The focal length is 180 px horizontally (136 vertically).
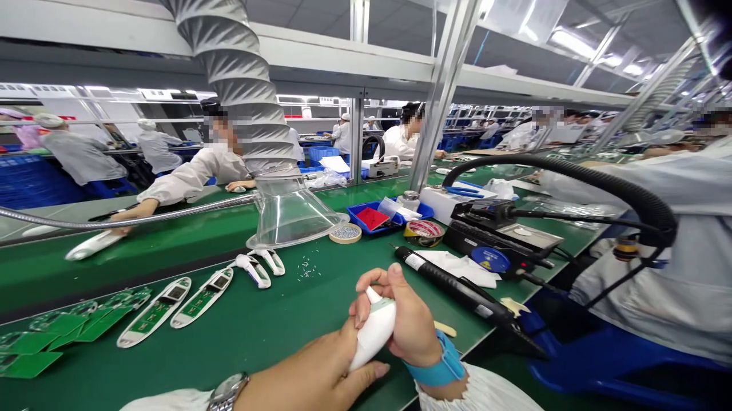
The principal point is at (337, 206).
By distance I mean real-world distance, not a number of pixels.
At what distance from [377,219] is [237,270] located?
34.7 centimetres

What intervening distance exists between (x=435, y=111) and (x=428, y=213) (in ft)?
1.118

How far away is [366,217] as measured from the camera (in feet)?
1.603

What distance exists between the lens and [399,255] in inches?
15.00

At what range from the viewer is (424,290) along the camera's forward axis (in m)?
0.318

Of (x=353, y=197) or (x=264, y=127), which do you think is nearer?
(x=264, y=127)

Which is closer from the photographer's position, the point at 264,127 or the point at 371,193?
the point at 264,127

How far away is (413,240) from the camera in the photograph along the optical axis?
42.9cm

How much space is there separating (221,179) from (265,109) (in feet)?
2.812

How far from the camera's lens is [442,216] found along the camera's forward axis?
0.509m

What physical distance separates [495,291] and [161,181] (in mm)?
1006

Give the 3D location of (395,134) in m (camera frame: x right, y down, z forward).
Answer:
(0.420, -0.696, 1.303)

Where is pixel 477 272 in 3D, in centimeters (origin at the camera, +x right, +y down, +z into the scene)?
(26.7, 17.0, 34.2)

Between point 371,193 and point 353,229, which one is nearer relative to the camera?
point 353,229

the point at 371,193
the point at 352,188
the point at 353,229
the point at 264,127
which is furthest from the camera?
the point at 371,193

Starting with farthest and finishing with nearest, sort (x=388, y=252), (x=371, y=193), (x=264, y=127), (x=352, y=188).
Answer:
(x=371, y=193) → (x=352, y=188) → (x=388, y=252) → (x=264, y=127)

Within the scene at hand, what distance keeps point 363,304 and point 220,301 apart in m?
0.264

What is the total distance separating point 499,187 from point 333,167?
29.39 inches

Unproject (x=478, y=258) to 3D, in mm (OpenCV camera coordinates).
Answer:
(284, 141, 361)

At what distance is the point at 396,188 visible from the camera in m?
1.184

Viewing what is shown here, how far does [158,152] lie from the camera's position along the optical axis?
8.327 ft

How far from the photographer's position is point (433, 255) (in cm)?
39.7

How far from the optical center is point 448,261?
0.375 m
